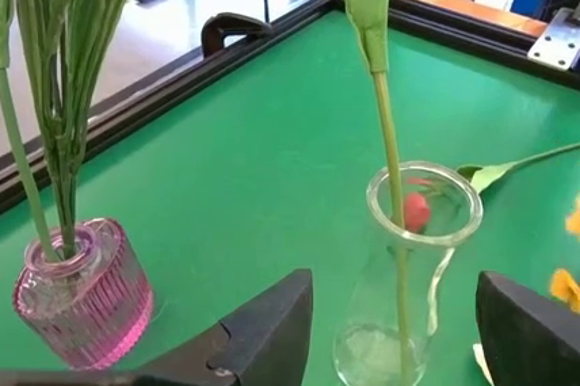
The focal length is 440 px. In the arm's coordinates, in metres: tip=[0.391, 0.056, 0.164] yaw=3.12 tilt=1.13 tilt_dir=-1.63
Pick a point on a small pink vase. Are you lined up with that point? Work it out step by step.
Small pink vase: pixel (81, 301)
Spot straight below the gripper: below the image
Gap right in the image ≈ -0.137 m
Gap up in the image ≈ 0.063 m
Image right, in the arm's axes = (cos(yaw), sin(yaw)) = (cos(3.12), sin(3.12)) = (-1.000, 0.022)
Image up, in the arm's axes = (-sin(yaw), cos(yaw)) = (-0.022, -1.000)
Move = gap right * image right + gap up * image up = -0.137 * (-1.000, 0.022) + 0.063 * (-0.022, -1.000) = (0.136, -0.066) m
Goal = tip + move = (0.391, 0.056) + (0.136, -0.066) = (0.527, -0.010) m
Length of the move = sqrt(0.136^2 + (-0.066)^2) = 0.151 m
Lined up (within 0.02 m)? 0.151 >= 0.02, so no
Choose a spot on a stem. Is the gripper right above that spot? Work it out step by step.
Stem: pixel (39, 226)
Spot straight below the gripper: below the image
Gap right in the image ≈ -0.155 m
Gap up in the image ≈ 0.083 m
Image right, in the arm's axes = (cos(yaw), sin(yaw)) = (cos(3.12), sin(3.12)) = (-1.000, 0.022)
Image up, in the arm's axes = (-sin(yaw), cos(yaw)) = (-0.022, -1.000)
Move = gap right * image right + gap up * image up = -0.155 * (-1.000, 0.022) + 0.083 * (-0.022, -1.000) = (0.153, -0.086) m
Goal = tip + move = (0.391, 0.056) + (0.153, -0.086) = (0.544, -0.030) m
Length of the move = sqrt(0.153^2 + (-0.086)^2) = 0.176 m
Lined up (within 0.02 m)? 0.176 >= 0.02, so no
